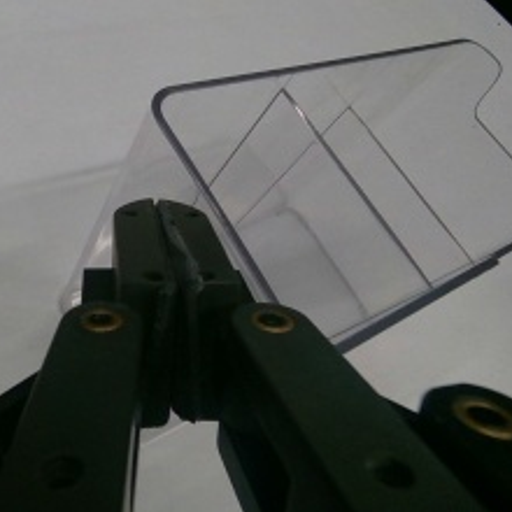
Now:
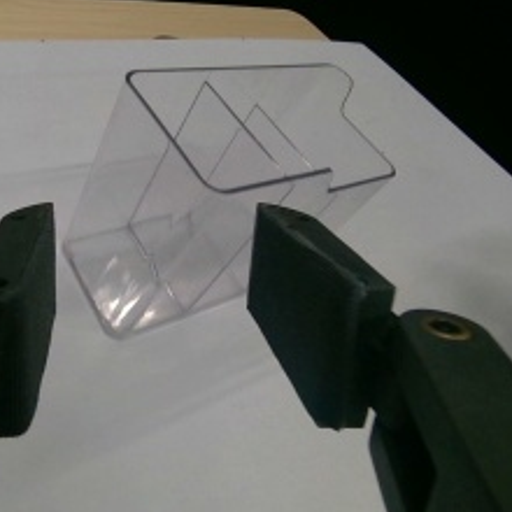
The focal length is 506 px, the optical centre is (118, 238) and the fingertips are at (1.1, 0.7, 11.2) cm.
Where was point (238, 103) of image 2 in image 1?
[322, 110]
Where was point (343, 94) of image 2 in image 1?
[483, 85]
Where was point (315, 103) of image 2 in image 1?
[434, 95]
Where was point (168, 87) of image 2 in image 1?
[223, 104]
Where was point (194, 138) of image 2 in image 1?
[243, 170]
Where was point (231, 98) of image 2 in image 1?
[314, 105]
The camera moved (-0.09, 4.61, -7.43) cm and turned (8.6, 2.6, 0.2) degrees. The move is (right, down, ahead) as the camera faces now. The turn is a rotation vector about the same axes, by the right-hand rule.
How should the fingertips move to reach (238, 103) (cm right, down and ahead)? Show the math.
Match in image 1: (322, 110)
Lens distortion: small
Corrected for the turn = (322, 110) rotated by (-8.6, -2.6, -0.2) degrees = (291, 189)
Shift in y = 189 - 103 = 86 px
Pixels from centre = 189 - 238 = -49 px
Depth = (focal length × move down - pixels from centre × move ahead) / shift = (506 × 4.61 - (-49) × (-7.43)) / 86 = (2332.66 - 364.07) / 86 = 1968.59 / 86 = 22.9 cm
Right of the camera = (x - centre x) × depth / focal length = (238 - 118) × 22.9 / 506 = 5.4 cm
Down from the camera = (y - centre y) × depth / focal length = (103 - 238) × 22.9 / 506 = -6.1 cm
From the fingertips = (right, down, depth) - fingertips = (5.4, -6.1, 22.9) - (1.1, 0.7, 11.2) = (4.3, -6.8, 11.7) cm
Between the fingers? no
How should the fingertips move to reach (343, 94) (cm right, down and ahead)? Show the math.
Match in image 1: (483, 85)
Lens distortion: small
Corrected for the turn = (483, 85) rotated by (-8.6, -2.6, -0.2) degrees = (438, 167)
Shift in x = 438 - 343 = 95 px
Pixels from centre = 438 - 118 = 320 px
Depth = (focal length × move right - pixels from centre × move ahead) / shift = (506 × (-0.09) - 320 × (-7.43)) / 95 = (-45.54 - (-2377.6)) / 95 = 2332.06 / 95 = 24.5 cm
Right of the camera ≈ 11.0 cm
Down from the camera ≈ -7.1 cm
From the fingertips = (right, down, depth) - fingertips = (11.0, -7.1, 24.5) - (1.1, 0.7, 11.2) = (9.9, -7.8, 13.3) cm
Between the fingers? no
